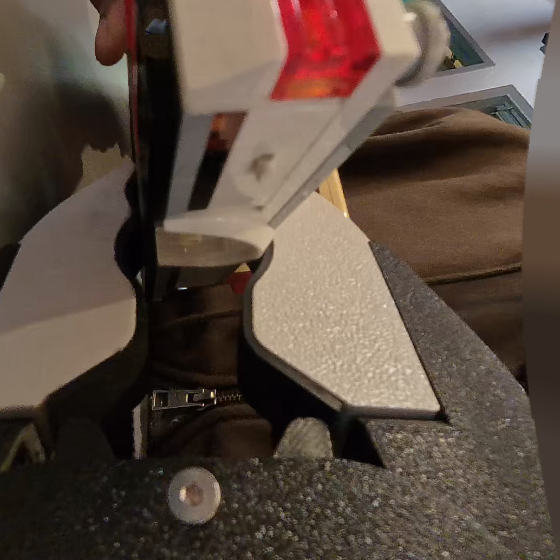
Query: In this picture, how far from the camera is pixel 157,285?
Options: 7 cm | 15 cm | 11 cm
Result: 11 cm
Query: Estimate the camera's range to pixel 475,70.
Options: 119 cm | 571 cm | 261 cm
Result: 261 cm
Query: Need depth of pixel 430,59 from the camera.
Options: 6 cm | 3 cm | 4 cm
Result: 4 cm
